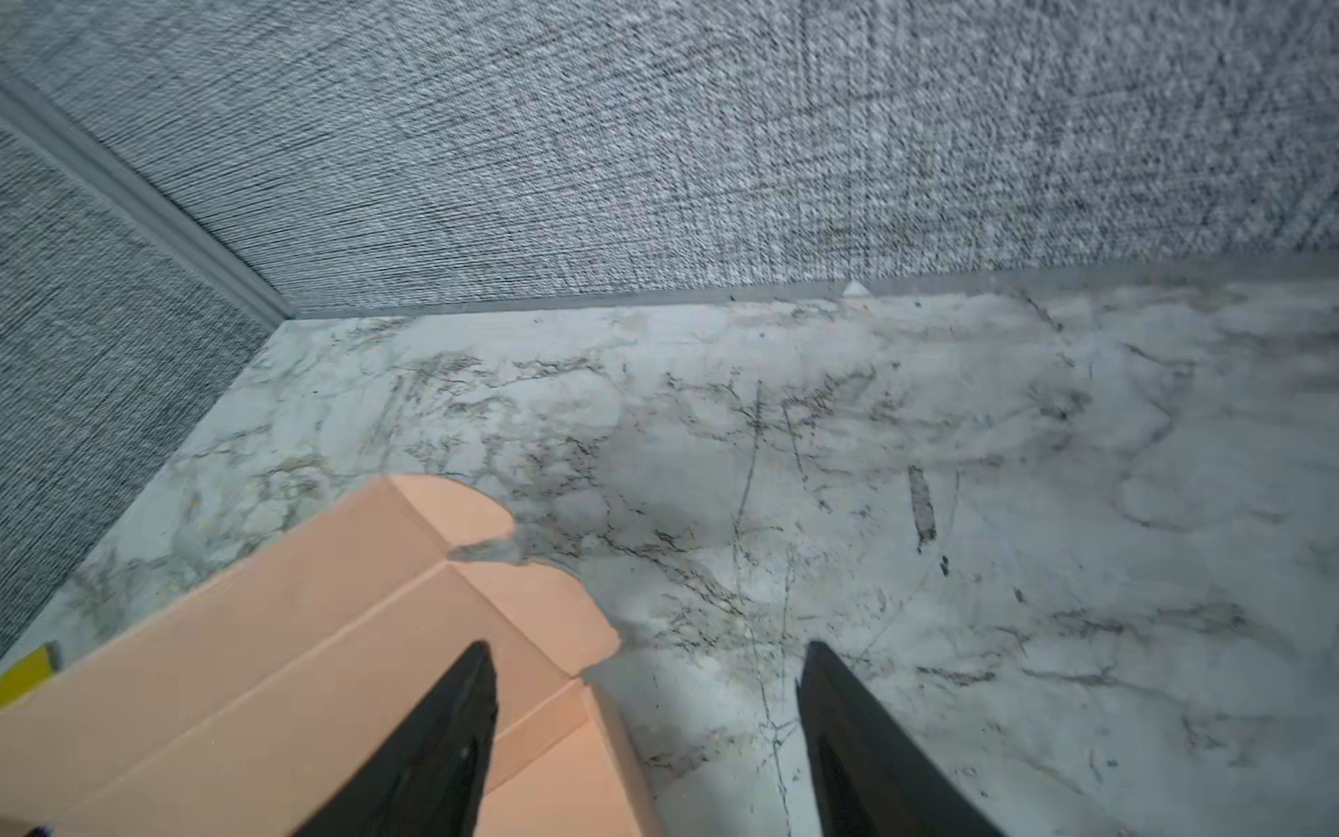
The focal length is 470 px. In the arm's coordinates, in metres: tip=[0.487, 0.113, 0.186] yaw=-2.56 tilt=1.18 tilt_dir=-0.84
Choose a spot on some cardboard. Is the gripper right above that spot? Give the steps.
Cardboard: at (341, 643)
Going straight down, the gripper lands at: (773, 759)
Error right in the image ≈ -0.127 m
Error up in the image ≈ 0.021 m
Image right, in the arm's axes = (cos(yaw), sin(yaw)) = (cos(-2.56), sin(-2.56)) = (-0.836, -0.549)
Image up, in the arm's axes = (-sin(yaw), cos(yaw)) = (0.549, -0.836)
Move = error right · image right + error up · image up = -0.127 · (-0.836, -0.549) + 0.021 · (0.549, -0.836) = (0.118, 0.052) m
Target = tip + move = (0.487, 0.113) + (0.118, 0.052) = (0.605, 0.165) m
Distance to move = √(0.118² + 0.052²) = 0.129 m
Lined up (within 0.02 m)? 0.129 ≥ 0.02, so no
